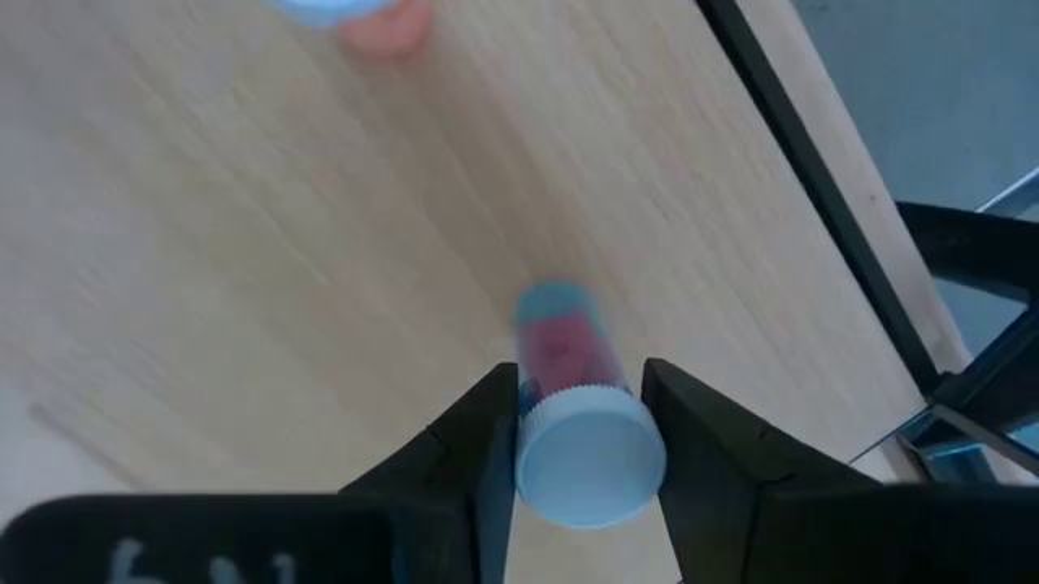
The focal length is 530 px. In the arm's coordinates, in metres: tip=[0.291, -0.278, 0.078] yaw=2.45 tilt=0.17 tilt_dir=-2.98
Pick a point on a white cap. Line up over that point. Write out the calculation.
White cap: pixel (590, 448)
Where the gripper would land: (577, 381)
Gap right in the picture ≈ -0.003 m
Gap up in the picture ≈ -0.001 m
Picture right, in the arm's axes = (cos(yaw), sin(yaw)) = (cos(2.45), sin(2.45)) = (-0.770, 0.638)
Picture up, in the arm's axes = (-sin(yaw), cos(yaw)) = (-0.638, -0.770)
Move = gap right × picture right + gap up × picture up = -0.003 × (-0.770, 0.638) + (-0.001) × (-0.638, -0.770) = (0.003, -0.001) m
New position = tip + move = (0.291, -0.278) + (0.003, -0.001) = (0.294, -0.279) m
Distance to move = √(0.003² + (-0.001)²) = 0.003 m
Lined up to begin with (within 0.02 m)? 0.003 < 0.02, so yes
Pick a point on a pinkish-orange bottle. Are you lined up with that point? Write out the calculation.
Pinkish-orange bottle: pixel (380, 25)
Where the gripper would land: (577, 381)
Gap right in the picture ≈ -0.041 m
Gap up in the picture ≈ 0.075 m
Picture right, in the arm's axes = (cos(yaw), sin(yaw)) = (cos(2.45), sin(2.45)) = (-0.770, 0.638)
Picture up, in the arm's axes = (-sin(yaw), cos(yaw)) = (-0.638, -0.770)
Move = gap right × picture right + gap up × picture up = -0.041 × (-0.770, 0.638) + 0.075 × (-0.638, -0.770) = (-0.016, -0.084) m
New position = tip + move = (0.291, -0.278) + (-0.016, -0.084) = (0.275, -0.362) m
Distance to move = √((-0.016)² + (-0.084)²) = 0.086 m
Lined up (within 0.02 m)? 0.086 ≥ 0.02, so no
